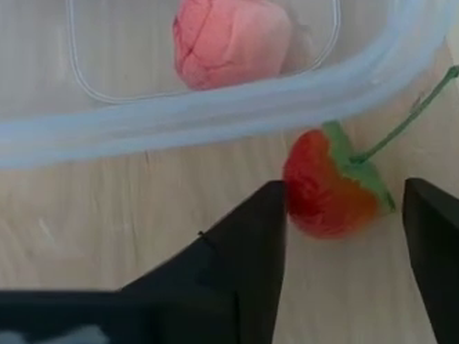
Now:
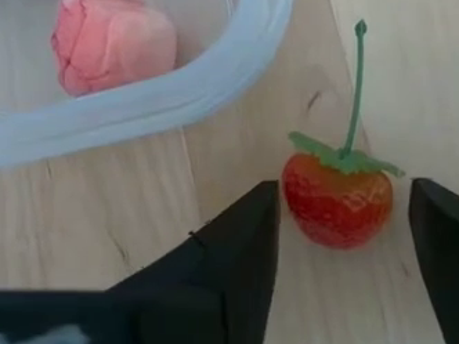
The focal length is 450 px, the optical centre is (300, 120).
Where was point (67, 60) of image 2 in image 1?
[189, 47]
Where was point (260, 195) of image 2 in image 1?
on the gripper
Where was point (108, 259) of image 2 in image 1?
hidden
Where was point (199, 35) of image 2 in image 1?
[304, 31]
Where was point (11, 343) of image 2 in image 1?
on the gripper
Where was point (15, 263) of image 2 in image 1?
[111, 245]
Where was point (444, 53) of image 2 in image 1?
out of view
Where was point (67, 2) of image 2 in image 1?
out of view
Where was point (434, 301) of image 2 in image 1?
on the gripper
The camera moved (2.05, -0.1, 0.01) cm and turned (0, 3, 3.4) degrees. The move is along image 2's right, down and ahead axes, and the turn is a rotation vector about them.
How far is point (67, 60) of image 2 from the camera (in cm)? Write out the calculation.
Same point in image 1: (189, 47)
Lens distortion: small
Corrected for the turn = (189, 47) rotated by (0, -3, -3.4) degrees = (159, 53)
Parallax in x = 159 - 67 = 92 px
Pixels from centre = 159 - 300 = -141 px
Depth = (focal length * move right - pixels from centre * move ahead) / parallax = (450 * 2.05 - (-141) * 0.01) / 92 = (922.5 - (-1.41)) / 92 = 923.91 / 92 = 10.0 cm
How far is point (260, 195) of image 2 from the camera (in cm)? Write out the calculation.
Same point in image 1: it moves with the camera, so can't triangulate
Estimated depth ~ 9.4 cm
